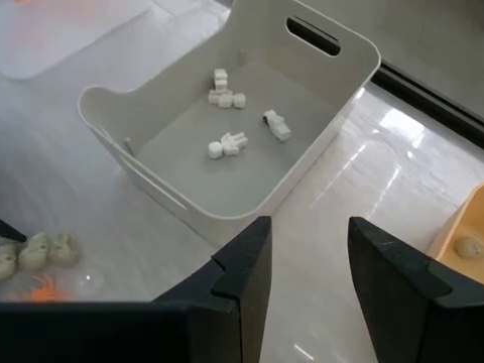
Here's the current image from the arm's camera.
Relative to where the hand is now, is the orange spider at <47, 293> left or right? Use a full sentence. The orange spider at <47, 293> lies to the gripper's left.
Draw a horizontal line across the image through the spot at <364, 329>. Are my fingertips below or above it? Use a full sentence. In the image, the fingertips are above the spot at <364, 329>.
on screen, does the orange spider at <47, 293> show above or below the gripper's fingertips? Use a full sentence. In the photo, the orange spider at <47, 293> is below the gripper's fingertips.
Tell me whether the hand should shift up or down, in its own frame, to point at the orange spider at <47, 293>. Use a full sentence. For pointing at the orange spider at <47, 293>, the required vertical shift in gripper coordinates is down.
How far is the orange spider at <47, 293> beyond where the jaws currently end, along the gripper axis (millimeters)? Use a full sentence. Along the tool axis, the orange spider at <47, 293> sits beyond the tool tip by 80 mm.
